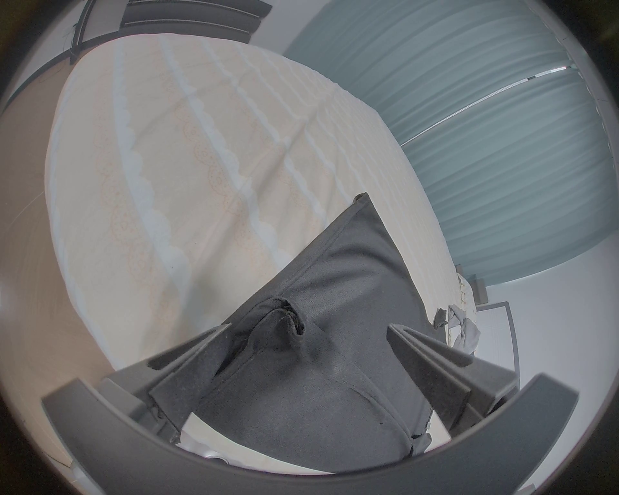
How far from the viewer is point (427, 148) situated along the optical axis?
105.2 centimetres

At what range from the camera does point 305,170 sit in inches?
7.69

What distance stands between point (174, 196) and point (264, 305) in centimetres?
10.1

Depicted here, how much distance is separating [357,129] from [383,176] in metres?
0.161

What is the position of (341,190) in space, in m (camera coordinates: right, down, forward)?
(0.050, -0.085, 0.237)

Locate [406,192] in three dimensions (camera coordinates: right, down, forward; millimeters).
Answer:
(357, -202, 536)

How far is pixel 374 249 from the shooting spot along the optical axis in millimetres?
229

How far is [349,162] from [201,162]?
25.7cm

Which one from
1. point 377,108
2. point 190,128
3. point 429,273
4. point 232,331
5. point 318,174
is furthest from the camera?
point 377,108

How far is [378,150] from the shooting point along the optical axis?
473mm

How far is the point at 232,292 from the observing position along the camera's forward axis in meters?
0.109

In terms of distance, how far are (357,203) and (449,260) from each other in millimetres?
1149

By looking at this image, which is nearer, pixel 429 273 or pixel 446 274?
pixel 429 273

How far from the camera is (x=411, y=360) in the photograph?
62 mm

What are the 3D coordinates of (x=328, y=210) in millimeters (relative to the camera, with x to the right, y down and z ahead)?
(25, -45, 201)

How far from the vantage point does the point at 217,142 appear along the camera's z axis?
127mm

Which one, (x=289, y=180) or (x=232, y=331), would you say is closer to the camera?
(x=232, y=331)

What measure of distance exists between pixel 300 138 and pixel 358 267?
0.195 metres

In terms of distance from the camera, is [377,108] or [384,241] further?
[377,108]

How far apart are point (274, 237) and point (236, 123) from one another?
135 millimetres

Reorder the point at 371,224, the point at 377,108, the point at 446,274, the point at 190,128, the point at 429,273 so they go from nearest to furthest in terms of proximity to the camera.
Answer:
the point at 190,128
the point at 371,224
the point at 429,273
the point at 446,274
the point at 377,108

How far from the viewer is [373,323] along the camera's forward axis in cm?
18.6

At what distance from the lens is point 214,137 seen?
0.415 ft
